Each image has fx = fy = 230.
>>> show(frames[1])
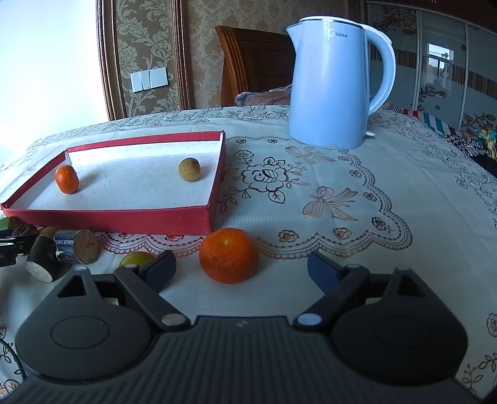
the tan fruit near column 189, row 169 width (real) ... 2.8 cm.
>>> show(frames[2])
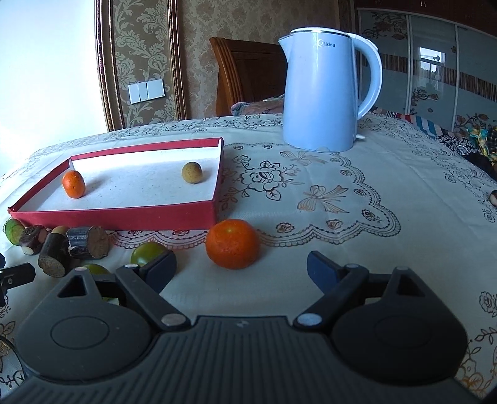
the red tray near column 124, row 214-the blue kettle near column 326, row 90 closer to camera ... The red tray.
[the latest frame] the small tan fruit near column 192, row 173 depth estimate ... 29.3 cm.
